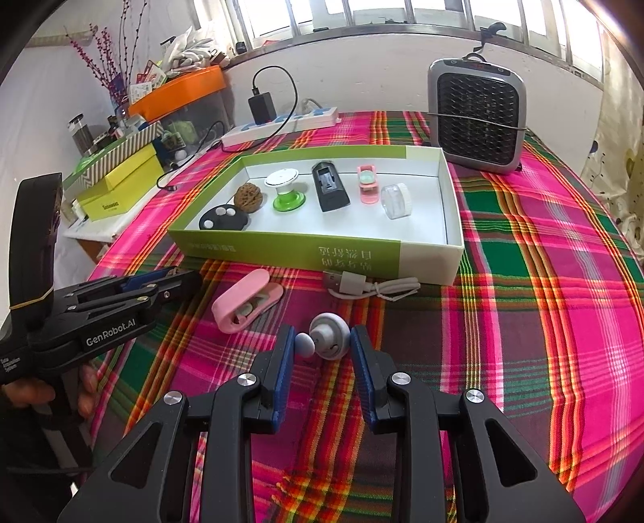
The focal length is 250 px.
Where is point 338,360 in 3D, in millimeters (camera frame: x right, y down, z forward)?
(10, 51, 132)

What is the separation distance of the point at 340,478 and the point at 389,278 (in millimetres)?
123

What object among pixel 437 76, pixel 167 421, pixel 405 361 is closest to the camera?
pixel 167 421

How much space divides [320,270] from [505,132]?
9.59 inches

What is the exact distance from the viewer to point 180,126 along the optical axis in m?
0.475

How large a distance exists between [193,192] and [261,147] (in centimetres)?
15.7

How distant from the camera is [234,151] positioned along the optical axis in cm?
42.9

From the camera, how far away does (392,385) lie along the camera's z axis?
0.240 feet

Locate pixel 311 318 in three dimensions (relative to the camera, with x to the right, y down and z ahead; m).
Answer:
(-0.005, 0.030, 0.153)

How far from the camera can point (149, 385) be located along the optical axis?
0.136 metres

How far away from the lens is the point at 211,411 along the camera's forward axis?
6.4cm

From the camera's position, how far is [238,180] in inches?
11.17

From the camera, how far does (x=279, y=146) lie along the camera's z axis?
1.262 ft

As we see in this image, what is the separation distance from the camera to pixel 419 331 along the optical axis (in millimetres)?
133

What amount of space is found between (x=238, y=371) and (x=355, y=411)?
0.241 ft

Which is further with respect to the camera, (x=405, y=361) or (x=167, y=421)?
(x=405, y=361)

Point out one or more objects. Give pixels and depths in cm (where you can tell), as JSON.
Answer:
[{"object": "matching walnut", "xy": [248, 196], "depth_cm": 23.2}, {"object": "tabletop", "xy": [523, 290], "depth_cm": 12.9}, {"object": "green box", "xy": [282, 250], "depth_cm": 16.7}, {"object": "coiled white cable", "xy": [362, 284]}, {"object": "small grey earbud", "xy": [330, 340], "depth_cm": 11.9}, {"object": "yellow box", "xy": [120, 189], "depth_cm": 36.4}]

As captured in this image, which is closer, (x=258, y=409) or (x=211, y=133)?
(x=258, y=409)
